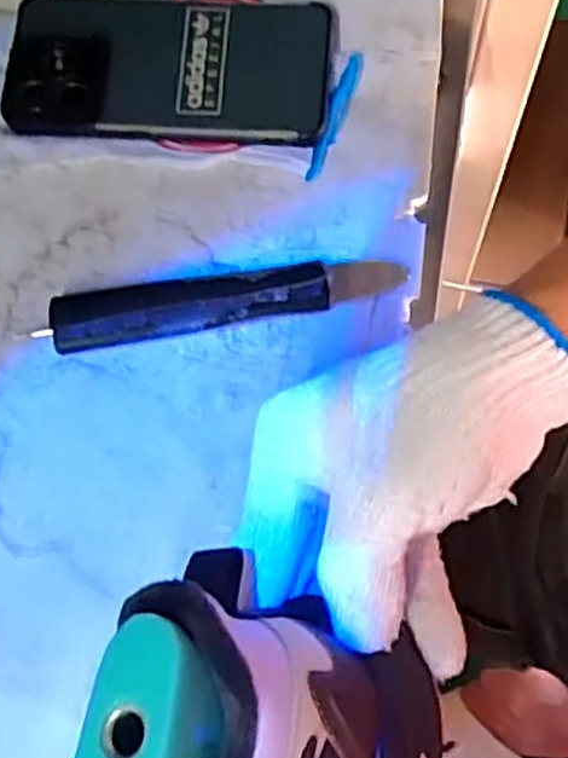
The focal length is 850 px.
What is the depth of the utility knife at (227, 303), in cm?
40.4
